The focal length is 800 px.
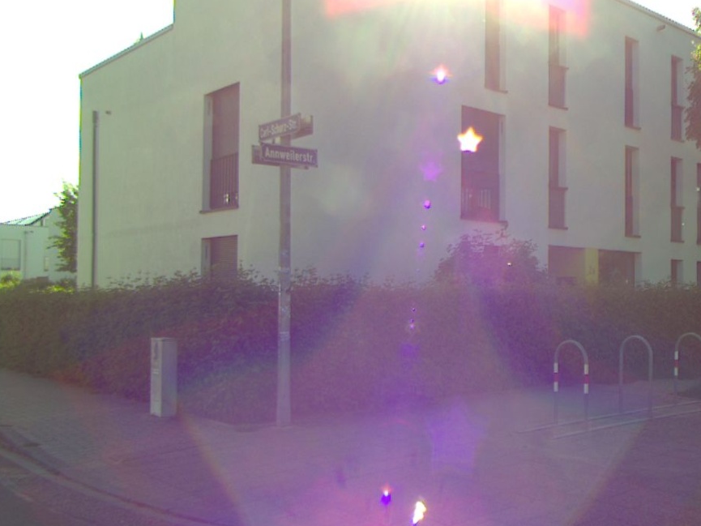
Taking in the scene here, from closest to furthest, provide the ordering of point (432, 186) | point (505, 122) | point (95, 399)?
point (95, 399) < point (432, 186) < point (505, 122)

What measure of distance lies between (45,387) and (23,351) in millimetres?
3630

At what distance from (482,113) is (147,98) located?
25.1ft

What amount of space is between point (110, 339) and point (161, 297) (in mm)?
2074

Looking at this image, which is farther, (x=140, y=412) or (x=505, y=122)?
(x=505, y=122)

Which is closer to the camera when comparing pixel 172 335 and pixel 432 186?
pixel 172 335

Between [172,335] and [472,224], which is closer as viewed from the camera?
[172,335]

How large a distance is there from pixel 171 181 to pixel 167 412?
904 centimetres

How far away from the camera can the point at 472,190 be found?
57.4 feet

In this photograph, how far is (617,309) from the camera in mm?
13093

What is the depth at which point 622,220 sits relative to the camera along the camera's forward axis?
20572 millimetres

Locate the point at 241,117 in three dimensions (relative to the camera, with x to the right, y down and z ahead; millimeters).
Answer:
(-2041, -2640, 15521)

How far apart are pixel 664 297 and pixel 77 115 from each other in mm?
15846

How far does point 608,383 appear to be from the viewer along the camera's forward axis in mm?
11456

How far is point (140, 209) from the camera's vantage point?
19031 mm

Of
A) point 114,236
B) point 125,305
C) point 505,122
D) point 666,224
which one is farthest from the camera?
point 666,224

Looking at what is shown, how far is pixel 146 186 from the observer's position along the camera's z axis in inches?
741

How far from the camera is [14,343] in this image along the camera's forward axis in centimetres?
1570

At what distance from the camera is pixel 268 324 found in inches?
372

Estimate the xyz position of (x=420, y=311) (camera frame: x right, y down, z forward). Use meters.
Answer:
(0.94, 0.62, 10.75)

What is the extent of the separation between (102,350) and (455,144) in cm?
819

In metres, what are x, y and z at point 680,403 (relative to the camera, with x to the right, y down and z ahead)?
(4.16, 1.70, 9.83)

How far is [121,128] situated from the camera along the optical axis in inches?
785
